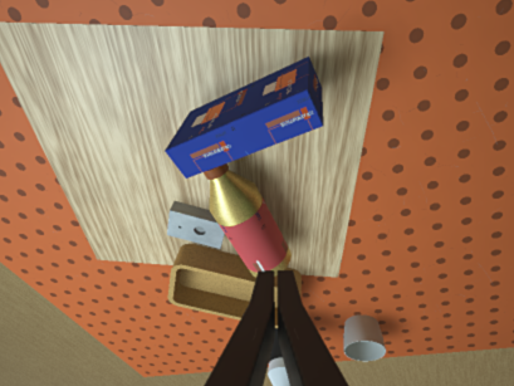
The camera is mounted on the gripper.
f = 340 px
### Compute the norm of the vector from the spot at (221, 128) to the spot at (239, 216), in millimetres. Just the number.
132

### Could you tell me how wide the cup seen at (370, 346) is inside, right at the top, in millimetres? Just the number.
70

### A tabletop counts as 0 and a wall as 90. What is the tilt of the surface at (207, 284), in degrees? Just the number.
1

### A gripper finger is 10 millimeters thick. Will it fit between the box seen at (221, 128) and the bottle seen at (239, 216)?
Yep

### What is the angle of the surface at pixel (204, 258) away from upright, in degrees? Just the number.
0

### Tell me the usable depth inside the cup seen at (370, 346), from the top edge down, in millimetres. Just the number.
44

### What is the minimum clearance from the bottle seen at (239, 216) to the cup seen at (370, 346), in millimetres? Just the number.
220

